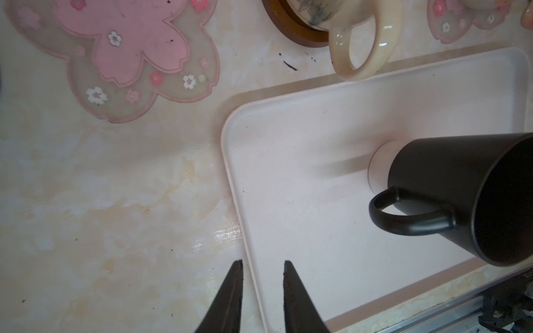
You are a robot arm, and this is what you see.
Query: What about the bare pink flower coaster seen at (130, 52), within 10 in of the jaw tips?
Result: yes
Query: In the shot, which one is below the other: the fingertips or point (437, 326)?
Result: point (437, 326)
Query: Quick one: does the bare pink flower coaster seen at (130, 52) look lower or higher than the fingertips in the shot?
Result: higher
